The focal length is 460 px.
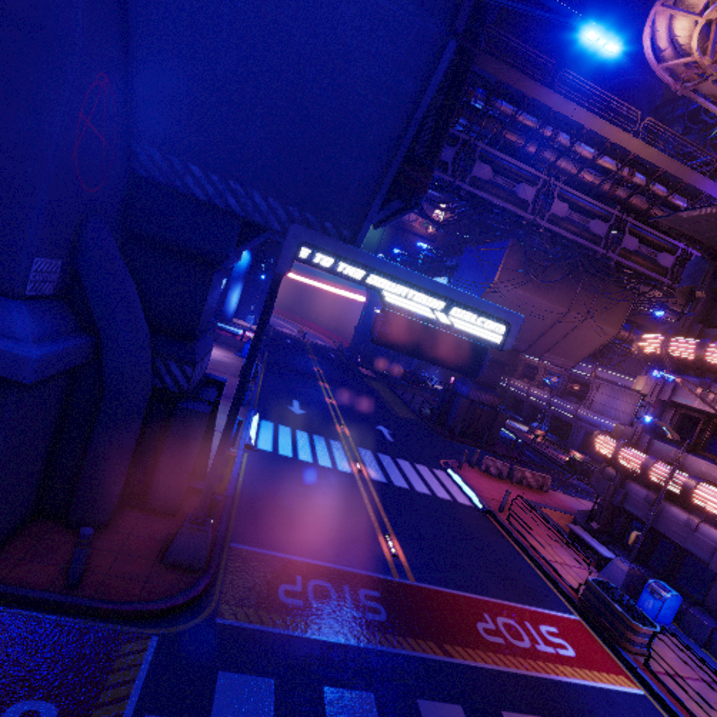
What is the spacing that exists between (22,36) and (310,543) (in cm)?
1144

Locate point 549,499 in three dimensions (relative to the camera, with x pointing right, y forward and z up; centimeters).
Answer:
(1059, 2459, -784)

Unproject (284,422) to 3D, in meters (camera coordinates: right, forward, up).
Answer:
(-3.57, 22.38, -3.17)

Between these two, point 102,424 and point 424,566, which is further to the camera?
point 424,566

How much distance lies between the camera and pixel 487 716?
824cm

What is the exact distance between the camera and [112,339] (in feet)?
29.2

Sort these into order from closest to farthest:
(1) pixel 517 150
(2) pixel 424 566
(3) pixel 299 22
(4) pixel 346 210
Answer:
1. (3) pixel 299 22
2. (4) pixel 346 210
3. (2) pixel 424 566
4. (1) pixel 517 150

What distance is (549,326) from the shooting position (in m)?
31.5

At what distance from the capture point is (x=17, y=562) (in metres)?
8.03

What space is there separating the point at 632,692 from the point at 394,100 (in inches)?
554

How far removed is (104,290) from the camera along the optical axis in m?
8.75

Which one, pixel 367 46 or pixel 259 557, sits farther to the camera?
pixel 259 557

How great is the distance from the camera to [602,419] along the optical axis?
44.3 m

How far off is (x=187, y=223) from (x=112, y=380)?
3.87 metres

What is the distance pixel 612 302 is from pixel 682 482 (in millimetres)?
18507

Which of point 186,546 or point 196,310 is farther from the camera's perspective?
point 196,310

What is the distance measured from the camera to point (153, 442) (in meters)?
10.8

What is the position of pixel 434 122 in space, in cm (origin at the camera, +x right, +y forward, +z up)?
(167, 1013, 509)

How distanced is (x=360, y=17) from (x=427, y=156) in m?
3.20

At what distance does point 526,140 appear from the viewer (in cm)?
2439

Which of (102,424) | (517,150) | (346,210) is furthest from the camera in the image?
(517,150)

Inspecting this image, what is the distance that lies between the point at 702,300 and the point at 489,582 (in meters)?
13.8

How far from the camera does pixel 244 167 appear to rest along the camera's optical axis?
9.62 meters
